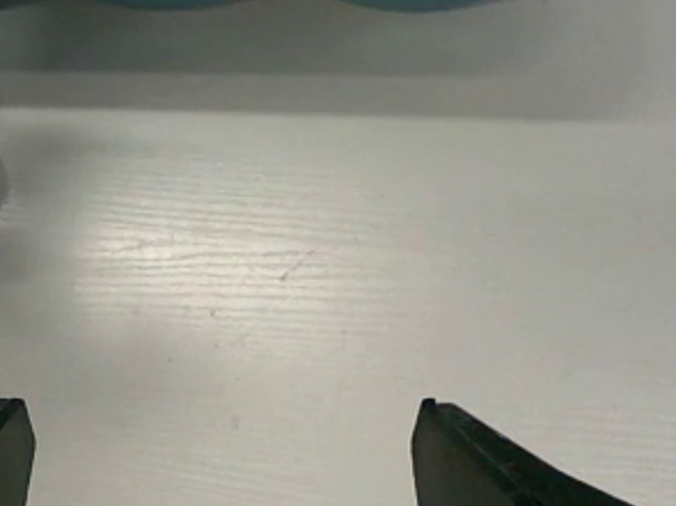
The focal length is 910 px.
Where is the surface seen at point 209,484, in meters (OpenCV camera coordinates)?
(-0.055, 0.099, 0.380)

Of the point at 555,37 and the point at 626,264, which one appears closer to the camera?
the point at 626,264

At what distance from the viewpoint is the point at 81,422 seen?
1.297ft

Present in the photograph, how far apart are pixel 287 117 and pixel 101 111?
94 millimetres

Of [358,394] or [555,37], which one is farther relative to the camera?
[555,37]

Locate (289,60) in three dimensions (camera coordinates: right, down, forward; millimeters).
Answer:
(-24, -91, 435)

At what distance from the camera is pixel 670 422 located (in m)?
0.37

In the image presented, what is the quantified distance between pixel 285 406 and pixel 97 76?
19.2 cm

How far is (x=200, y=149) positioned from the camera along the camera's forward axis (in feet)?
1.40

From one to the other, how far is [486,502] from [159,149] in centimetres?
34.7

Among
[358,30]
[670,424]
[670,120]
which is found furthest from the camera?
[358,30]

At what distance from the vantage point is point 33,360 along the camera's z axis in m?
0.41

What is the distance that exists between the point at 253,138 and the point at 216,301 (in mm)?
80

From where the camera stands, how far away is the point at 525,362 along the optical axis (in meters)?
0.38

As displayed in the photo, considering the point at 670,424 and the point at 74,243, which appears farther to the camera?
the point at 74,243

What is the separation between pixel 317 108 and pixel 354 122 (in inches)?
0.74

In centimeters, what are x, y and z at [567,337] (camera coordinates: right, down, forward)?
(9.2, 3.5, 38.2)

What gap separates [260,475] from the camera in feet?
1.24

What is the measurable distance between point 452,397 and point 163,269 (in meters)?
0.14

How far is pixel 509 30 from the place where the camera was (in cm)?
42.5

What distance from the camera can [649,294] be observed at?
38.4cm

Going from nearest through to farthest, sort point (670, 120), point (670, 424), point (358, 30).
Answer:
1. point (670, 424)
2. point (670, 120)
3. point (358, 30)

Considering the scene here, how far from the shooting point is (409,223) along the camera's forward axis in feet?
1.33
